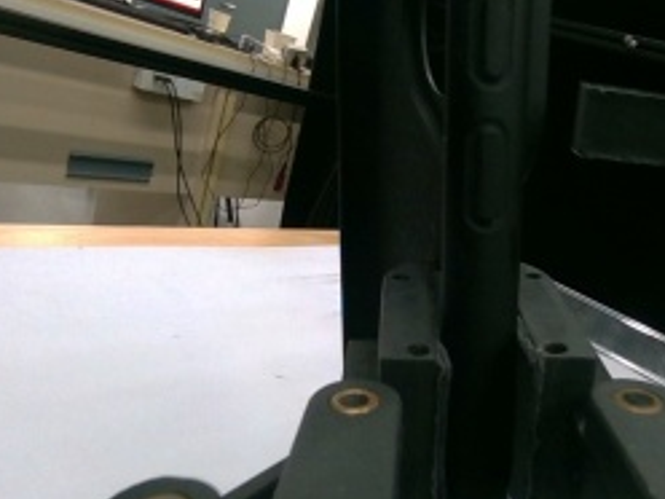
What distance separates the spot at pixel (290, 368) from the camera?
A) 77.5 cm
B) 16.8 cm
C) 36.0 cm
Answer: C) 36.0 cm
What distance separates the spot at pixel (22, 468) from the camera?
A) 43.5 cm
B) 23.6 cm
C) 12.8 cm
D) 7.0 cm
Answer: B) 23.6 cm
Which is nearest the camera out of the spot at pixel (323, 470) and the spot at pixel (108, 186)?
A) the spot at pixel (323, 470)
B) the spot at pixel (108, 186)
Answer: A) the spot at pixel (323, 470)
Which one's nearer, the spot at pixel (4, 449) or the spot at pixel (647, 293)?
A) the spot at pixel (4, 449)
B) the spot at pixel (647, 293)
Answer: A) the spot at pixel (4, 449)
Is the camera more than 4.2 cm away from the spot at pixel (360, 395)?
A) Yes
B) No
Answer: A) Yes
